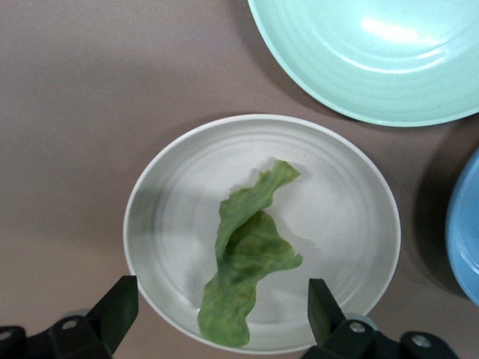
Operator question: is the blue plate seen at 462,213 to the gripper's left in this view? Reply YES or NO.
NO.
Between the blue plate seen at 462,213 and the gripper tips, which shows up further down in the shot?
The gripper tips.
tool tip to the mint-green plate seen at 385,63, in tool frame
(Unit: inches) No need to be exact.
right 4, then up 5, then forward 1
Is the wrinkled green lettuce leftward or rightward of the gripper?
right
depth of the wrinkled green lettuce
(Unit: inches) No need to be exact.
8
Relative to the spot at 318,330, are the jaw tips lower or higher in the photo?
Higher.
